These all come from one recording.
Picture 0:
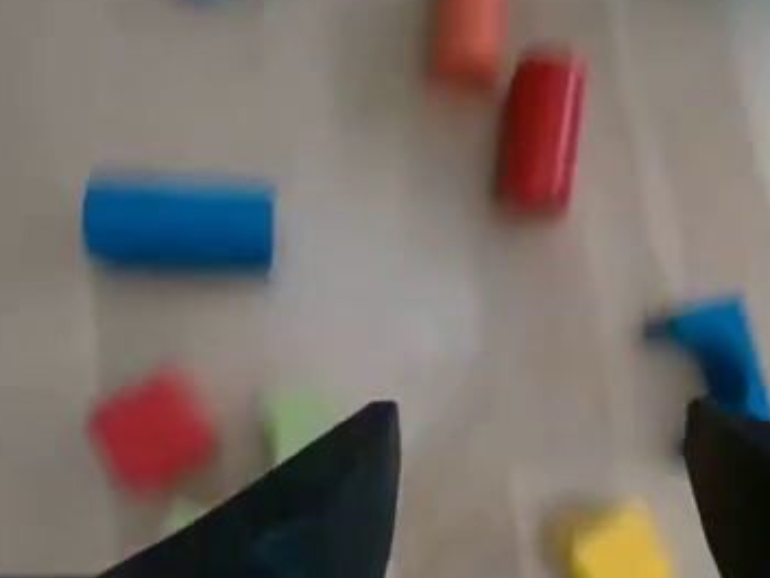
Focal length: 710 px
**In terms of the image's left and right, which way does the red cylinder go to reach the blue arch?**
right

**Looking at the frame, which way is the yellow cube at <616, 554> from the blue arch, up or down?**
down

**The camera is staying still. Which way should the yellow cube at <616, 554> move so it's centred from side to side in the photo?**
left

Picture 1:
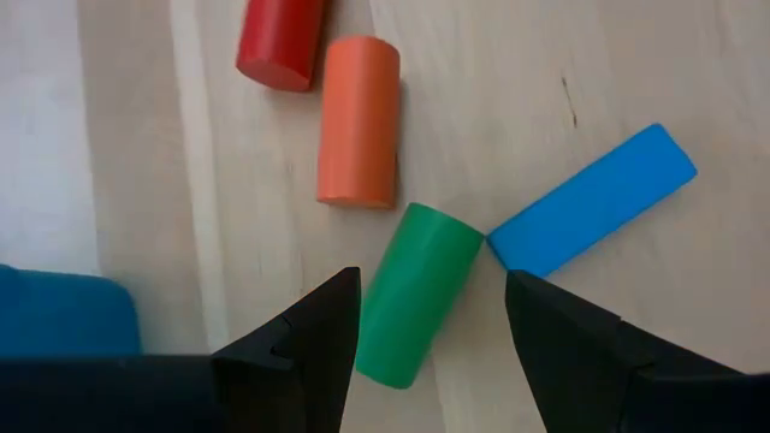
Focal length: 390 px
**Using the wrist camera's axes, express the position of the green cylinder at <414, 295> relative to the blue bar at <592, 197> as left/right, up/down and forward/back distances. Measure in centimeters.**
left: 6.4 / down: 3.3 / back: 0.5

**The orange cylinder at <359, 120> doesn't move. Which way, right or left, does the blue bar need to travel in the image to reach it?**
left

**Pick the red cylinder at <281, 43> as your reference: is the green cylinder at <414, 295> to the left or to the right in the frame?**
right

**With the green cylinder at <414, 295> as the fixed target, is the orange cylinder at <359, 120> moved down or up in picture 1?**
down

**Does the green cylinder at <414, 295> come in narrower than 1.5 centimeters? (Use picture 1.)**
No

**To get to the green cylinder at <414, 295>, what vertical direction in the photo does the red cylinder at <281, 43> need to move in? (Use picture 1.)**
down

